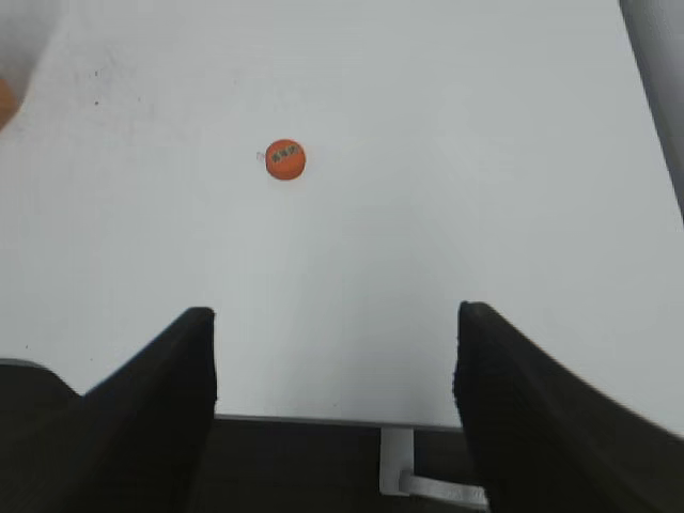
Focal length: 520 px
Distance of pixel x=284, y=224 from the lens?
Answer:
Depth: 36.5 cm.
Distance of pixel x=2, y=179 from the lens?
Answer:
Depth: 36.9 cm.
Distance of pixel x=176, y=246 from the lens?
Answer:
Depth: 35.2 cm.
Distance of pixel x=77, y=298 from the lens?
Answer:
Depth: 33.1 cm.
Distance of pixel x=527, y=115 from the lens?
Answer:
Depth: 42.4 cm.
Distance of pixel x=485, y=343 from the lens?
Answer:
Depth: 10.0 cm.
